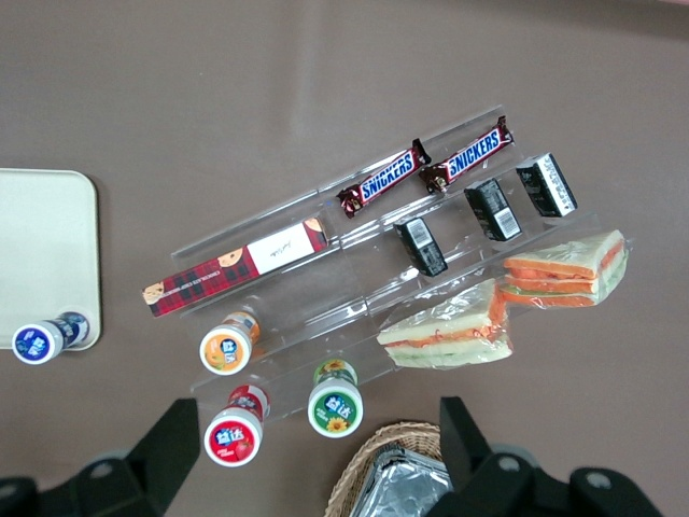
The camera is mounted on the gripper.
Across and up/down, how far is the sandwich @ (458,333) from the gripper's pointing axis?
Right 11.5cm, down 5.1cm
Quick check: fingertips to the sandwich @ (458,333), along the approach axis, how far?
Around 24.6cm
